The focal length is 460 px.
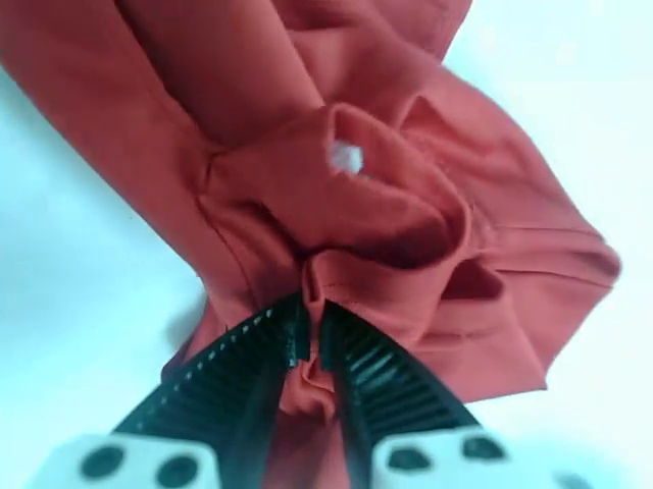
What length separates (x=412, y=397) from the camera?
9.2cm

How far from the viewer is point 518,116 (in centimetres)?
16.5

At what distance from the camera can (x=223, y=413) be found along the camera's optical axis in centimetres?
8.8

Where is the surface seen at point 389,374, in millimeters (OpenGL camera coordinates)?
(12, -28, -99)

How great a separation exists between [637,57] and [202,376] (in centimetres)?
18.6

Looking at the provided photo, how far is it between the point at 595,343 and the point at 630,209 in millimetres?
55

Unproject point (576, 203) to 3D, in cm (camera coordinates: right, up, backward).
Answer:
(9.1, 1.6, -17.5)

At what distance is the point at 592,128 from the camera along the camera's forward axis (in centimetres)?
17.1

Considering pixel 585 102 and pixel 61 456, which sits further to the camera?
pixel 585 102

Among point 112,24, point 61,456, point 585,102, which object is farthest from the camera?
point 585,102

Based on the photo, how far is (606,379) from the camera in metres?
0.19

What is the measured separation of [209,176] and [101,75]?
1.57 inches

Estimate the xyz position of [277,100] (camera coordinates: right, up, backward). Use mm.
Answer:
(-17, 41, -130)

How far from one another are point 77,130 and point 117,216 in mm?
28

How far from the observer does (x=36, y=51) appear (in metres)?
0.12

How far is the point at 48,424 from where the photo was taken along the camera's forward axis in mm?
150

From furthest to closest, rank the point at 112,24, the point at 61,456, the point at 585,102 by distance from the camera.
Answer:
1. the point at 585,102
2. the point at 112,24
3. the point at 61,456

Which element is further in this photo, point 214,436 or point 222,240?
point 222,240

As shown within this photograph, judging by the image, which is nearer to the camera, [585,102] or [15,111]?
[15,111]

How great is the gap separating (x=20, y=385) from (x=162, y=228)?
0.231 ft

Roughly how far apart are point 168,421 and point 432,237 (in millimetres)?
83

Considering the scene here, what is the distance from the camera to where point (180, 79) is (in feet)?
0.43

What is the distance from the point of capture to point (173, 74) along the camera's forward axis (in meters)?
0.13
